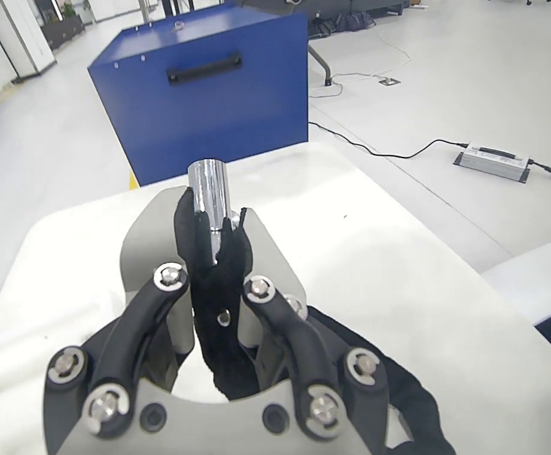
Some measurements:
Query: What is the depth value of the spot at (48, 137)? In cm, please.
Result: About 230.9 cm from the camera.
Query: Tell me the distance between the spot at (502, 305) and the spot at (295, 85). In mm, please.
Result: Close to 486 mm.
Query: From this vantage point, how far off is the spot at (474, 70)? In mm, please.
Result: 2418 mm or so.
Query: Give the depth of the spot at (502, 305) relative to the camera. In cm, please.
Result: The spot at (502, 305) sits about 32.0 cm away.
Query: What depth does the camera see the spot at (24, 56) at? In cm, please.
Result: Estimated at 394.1 cm.
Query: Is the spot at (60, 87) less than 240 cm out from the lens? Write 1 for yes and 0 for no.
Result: 0
